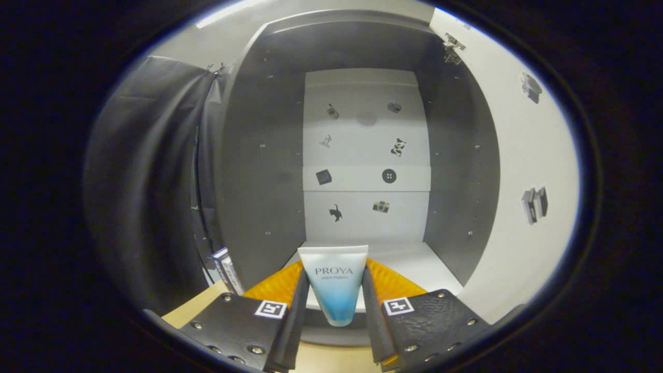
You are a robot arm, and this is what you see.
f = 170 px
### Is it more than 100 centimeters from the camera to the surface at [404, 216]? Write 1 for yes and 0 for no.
0

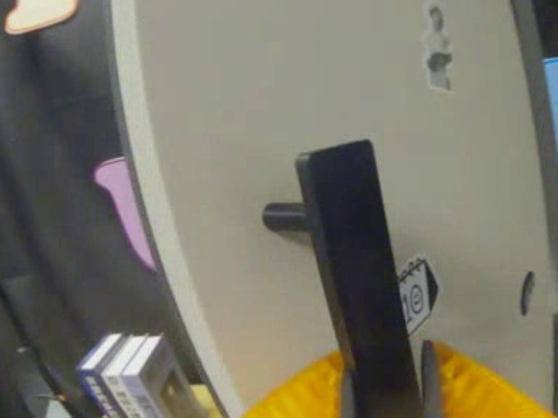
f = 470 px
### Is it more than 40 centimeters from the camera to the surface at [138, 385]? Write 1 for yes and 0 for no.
1

